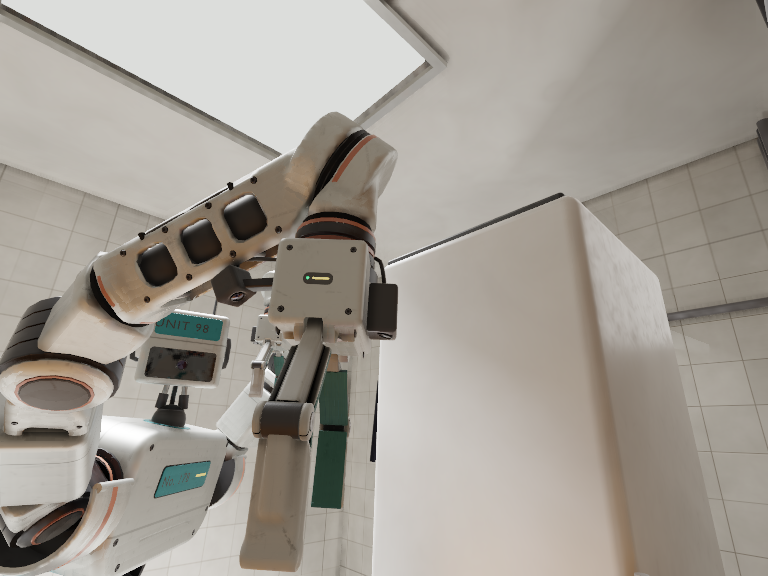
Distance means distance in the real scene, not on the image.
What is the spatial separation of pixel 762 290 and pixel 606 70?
4.112 feet

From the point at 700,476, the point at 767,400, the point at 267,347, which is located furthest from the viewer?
the point at 767,400

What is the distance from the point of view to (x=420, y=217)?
9.405 feet

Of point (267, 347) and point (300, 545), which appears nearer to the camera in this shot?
point (300, 545)

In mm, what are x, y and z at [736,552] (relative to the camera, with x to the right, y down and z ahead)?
(1500, 1126, 1699)

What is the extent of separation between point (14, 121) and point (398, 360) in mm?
2458

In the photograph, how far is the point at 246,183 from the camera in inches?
12.47

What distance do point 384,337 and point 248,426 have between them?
967 mm

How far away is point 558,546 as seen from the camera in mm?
681

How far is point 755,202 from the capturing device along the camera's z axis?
196.4 cm

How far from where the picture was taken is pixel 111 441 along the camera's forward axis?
2.340 ft

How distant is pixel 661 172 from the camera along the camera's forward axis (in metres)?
2.31

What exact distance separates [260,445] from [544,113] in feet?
7.00

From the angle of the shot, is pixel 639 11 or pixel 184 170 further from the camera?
pixel 184 170

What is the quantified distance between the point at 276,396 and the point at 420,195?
2511 mm

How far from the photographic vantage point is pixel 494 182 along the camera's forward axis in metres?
2.45

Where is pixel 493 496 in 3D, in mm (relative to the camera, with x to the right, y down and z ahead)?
(216, 411, 787)

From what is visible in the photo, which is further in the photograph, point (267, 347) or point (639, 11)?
point (639, 11)

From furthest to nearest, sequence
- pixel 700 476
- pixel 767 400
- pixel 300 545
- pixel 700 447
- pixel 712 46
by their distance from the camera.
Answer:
pixel 700 447 → pixel 767 400 → pixel 712 46 → pixel 700 476 → pixel 300 545

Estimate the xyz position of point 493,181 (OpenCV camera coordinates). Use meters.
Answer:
(0.670, -0.651, 2.442)

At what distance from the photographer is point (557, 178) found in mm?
2395

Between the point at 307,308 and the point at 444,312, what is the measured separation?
2.571 ft

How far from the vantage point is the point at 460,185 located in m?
2.49
